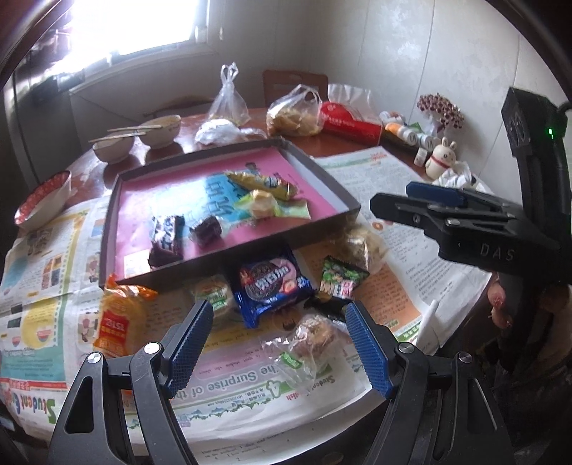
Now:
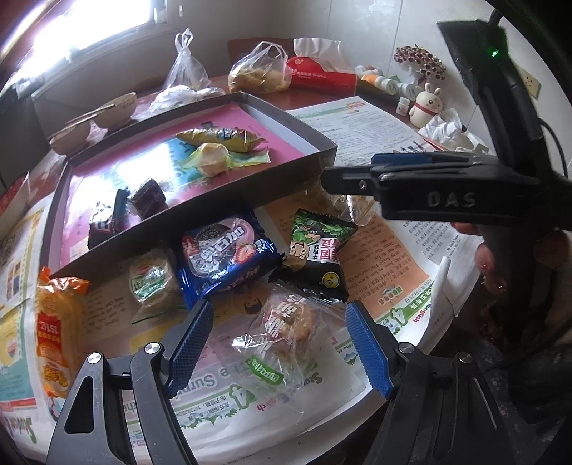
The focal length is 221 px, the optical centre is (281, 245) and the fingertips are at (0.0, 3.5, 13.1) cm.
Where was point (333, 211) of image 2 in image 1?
[352, 259]
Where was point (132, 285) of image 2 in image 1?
[197, 300]
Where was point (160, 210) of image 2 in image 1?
[222, 245]
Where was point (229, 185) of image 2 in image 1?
[279, 233]
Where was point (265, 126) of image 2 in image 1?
[302, 175]
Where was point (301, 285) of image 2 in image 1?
[327, 313]
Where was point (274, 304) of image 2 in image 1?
[304, 320]
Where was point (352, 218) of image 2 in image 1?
[366, 266]
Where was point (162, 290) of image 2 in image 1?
[224, 306]
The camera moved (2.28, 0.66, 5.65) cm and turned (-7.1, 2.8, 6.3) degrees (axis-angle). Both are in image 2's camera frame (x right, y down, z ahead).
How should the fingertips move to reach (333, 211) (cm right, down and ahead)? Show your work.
Same point in image 1: (352, 259)
Lens distortion: too large to triangulate
Depth by eye: about 17.8 cm
Right of the camera = (x - centre x) * depth / focal length = (333 - 281) * 17.8 / 221 = 4.2 cm
Down from the camera = (y - centre y) * depth / focal length = (211 - 245) * 17.8 / 221 = -2.7 cm
Offset = (right, down, depth) - fingertips = (4.2, -2.7, 17.8) - (0.0, 3.5, 13.1) = (4.2, -6.2, 4.7) cm
Between the fingers? no
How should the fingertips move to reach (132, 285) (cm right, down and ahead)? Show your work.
Same point in image 1: (197, 300)
Lens distortion: too large to triangulate
Depth by eye: about 11.9 cm
Right of the camera: about -9.7 cm
Down from the camera: about 2.7 cm
Offset = (right, down, depth) - fingertips = (-9.7, 2.7, 11.9) - (0.0, 3.5, 13.1) = (-9.7, -0.8, -1.2) cm
Between the fingers? no
